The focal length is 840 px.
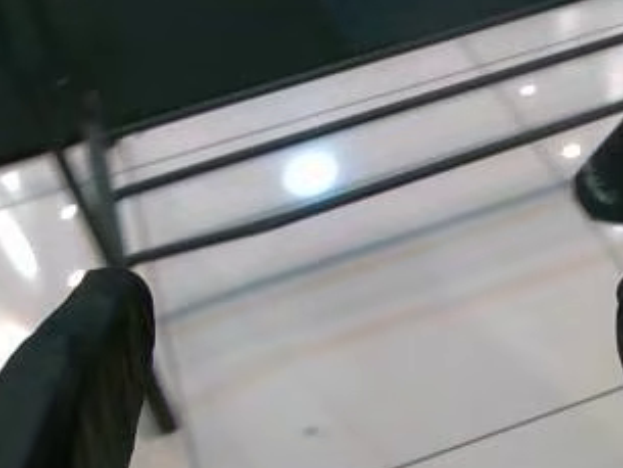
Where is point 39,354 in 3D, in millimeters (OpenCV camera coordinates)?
(-26, 12, 82)

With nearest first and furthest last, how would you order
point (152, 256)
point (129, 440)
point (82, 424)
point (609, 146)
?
point (82, 424) < point (129, 440) < point (609, 146) < point (152, 256)

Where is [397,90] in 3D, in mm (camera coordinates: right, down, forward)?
(125, -208, 1209)

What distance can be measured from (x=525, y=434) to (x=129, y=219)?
575mm

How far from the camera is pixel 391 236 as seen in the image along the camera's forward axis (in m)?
1.046

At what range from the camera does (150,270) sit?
1.066 meters

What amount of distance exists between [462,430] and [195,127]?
1.937ft

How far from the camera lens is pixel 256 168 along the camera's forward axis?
45.26 inches

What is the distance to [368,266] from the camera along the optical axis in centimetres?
102.1

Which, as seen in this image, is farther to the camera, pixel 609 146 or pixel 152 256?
pixel 152 256

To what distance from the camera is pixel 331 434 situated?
2.948 feet

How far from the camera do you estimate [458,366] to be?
0.925 metres

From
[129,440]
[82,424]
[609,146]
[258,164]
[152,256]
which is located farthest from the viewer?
[258,164]

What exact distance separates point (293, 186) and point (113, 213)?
25.9 centimetres

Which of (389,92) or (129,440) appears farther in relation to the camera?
(389,92)

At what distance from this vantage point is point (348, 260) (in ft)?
3.385

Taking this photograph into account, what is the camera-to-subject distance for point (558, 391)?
0.894 meters

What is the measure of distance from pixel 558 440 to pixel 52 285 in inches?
25.10

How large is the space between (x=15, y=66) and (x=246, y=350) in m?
0.444

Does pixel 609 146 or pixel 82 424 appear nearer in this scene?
pixel 82 424

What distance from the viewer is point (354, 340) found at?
3.160ft

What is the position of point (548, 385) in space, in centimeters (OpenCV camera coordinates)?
(25.5, 16.3, 90.0)

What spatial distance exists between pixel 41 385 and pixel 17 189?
1174 millimetres
